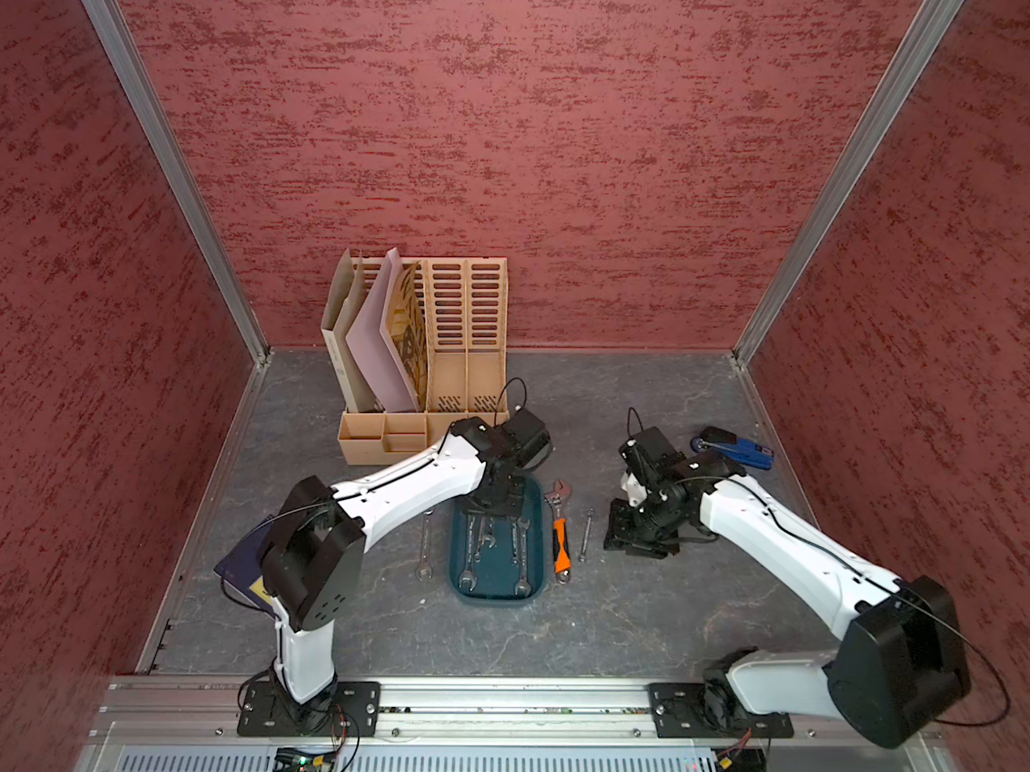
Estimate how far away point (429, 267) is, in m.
1.021
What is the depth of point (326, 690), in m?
0.656
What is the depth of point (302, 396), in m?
1.148
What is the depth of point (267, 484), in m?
1.000
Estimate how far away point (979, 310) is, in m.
0.685
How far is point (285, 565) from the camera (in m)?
0.498
